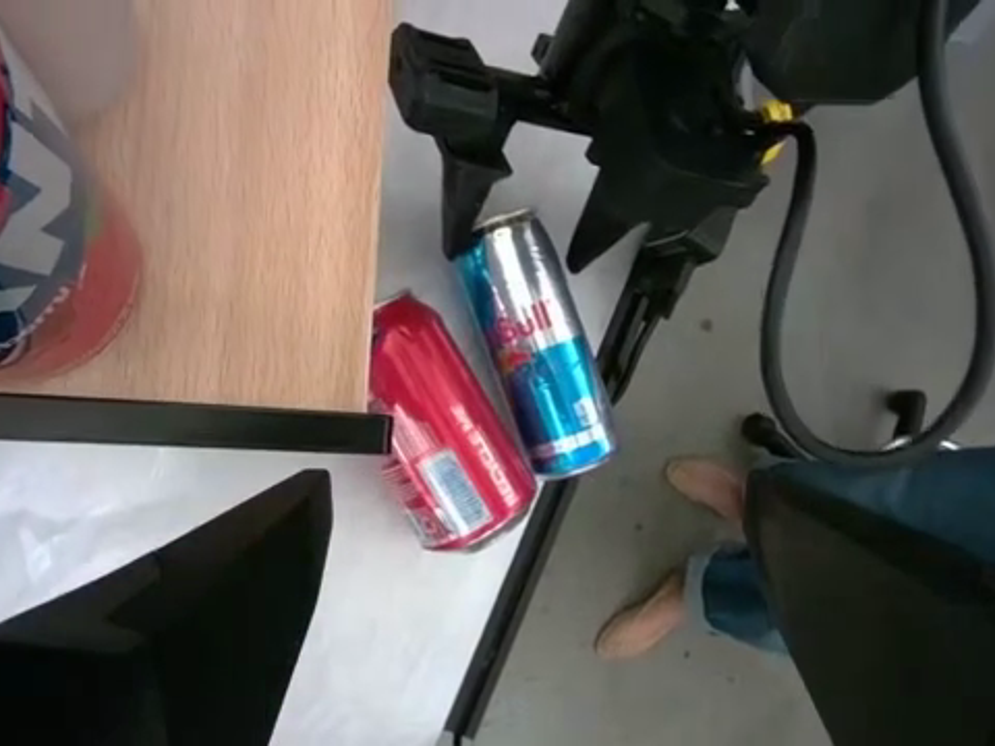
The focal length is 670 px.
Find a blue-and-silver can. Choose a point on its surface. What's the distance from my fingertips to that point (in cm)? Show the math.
Where the fingertips would meet: at (532, 497), depth ≈ 11.0 cm
Blue-and-silver can: at (508, 268), depth ≈ 33.2 cm
Forward = object depth - fingertip depth = 33.2 - 11.0 = 22.2 cm
Right of the fingertips ≈ 0.9 cm
Down from the fingertips ≈ -7.4 cm
Distance = sqrt(forward^2 + right^2 + down^2) = sqrt(22.2^2 + 0.9^2 + (-7.4)^2) = 23.4 cm
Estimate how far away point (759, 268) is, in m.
1.430
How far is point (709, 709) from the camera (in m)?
1.353
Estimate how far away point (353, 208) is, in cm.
21.5
